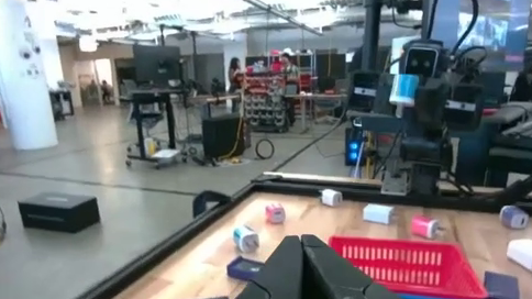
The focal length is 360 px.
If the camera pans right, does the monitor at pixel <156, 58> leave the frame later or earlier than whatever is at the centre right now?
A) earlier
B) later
A)
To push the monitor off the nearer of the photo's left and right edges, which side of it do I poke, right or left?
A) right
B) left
A)
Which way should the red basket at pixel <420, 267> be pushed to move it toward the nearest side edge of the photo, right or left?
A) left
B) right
B)
